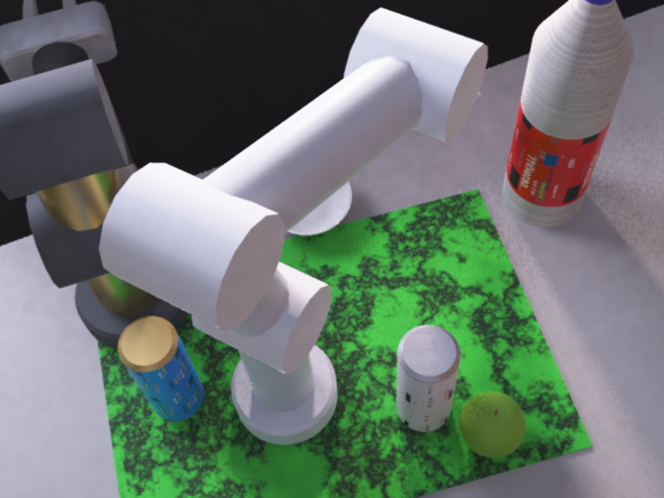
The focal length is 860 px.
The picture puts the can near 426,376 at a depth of 28.1 in.
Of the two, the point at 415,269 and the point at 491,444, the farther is the point at 415,269.
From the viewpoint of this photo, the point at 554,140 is 32.0 in away.
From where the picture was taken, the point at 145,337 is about 29.4 in away.
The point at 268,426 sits 31.6 in from the camera.
